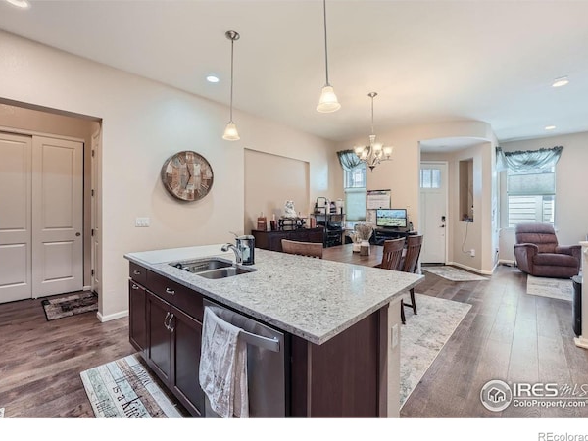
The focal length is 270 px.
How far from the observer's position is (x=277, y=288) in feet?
4.74

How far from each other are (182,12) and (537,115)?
5.60 m

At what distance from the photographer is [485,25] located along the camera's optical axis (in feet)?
7.98

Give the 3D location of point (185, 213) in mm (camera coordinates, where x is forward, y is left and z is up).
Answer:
(3753, 1517, 101)

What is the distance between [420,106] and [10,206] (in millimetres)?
6013

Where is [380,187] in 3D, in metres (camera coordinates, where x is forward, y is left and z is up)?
(5.80, -1.82, 0.69)

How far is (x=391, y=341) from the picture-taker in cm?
142

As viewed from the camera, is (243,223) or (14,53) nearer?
(14,53)

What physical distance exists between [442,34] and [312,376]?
9.98 ft

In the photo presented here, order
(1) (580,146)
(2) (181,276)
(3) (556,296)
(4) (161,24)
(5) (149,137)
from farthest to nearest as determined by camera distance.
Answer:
(1) (580,146) > (3) (556,296) > (5) (149,137) > (4) (161,24) > (2) (181,276)

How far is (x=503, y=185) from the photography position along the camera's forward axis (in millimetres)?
6546

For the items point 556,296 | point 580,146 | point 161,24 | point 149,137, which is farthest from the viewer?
point 580,146

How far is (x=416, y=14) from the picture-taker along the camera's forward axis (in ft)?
7.49

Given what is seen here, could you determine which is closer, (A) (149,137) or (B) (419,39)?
(B) (419,39)

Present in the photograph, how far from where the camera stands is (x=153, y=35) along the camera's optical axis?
2.53 m

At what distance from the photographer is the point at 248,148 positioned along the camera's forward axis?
4.60 m

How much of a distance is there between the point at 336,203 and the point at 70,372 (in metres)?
5.17

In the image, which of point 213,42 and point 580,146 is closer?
point 213,42

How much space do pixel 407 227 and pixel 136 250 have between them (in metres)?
4.56

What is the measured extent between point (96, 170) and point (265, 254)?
101 inches

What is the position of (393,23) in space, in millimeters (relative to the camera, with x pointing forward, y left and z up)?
(2384, -858, 1712)

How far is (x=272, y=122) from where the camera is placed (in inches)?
198

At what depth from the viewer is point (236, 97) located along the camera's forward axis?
3.94 metres
